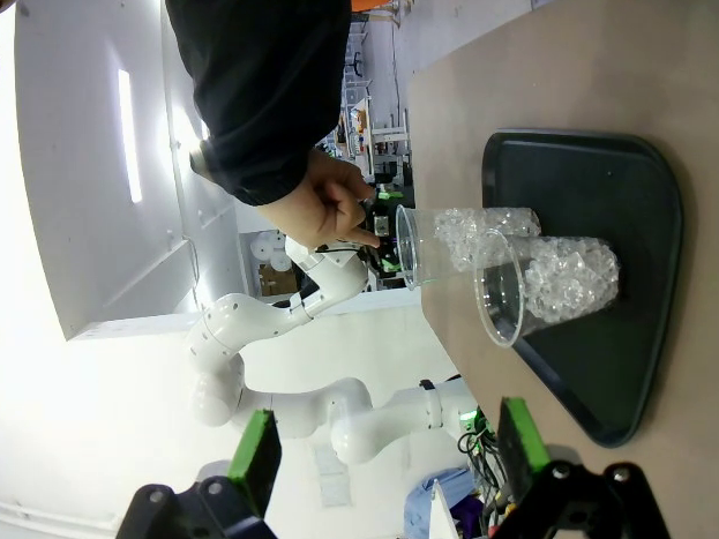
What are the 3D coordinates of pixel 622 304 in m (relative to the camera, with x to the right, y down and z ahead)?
(0.219, 0.027, 0.294)

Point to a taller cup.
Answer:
[471,240]

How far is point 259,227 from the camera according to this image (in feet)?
20.46

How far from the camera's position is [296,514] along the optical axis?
2336 mm

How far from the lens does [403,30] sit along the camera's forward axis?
3829 mm

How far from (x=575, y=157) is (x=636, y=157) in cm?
8.5

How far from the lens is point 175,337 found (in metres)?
1.82

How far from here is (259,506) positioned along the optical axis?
0.11 m

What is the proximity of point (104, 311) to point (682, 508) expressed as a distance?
281.6 centimetres

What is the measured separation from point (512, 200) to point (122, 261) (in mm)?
2842

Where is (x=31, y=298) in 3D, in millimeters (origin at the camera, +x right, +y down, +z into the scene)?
(-1728, 134, 1684)

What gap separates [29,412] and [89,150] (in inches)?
67.17

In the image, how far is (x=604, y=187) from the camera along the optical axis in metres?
0.30

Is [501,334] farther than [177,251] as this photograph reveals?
No

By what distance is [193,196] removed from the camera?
4202mm

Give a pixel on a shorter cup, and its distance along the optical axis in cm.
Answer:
[553,285], 28.0 cm

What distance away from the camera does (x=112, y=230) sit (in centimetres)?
250.4

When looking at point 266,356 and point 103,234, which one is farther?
point 103,234

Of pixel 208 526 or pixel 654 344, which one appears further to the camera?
pixel 654 344
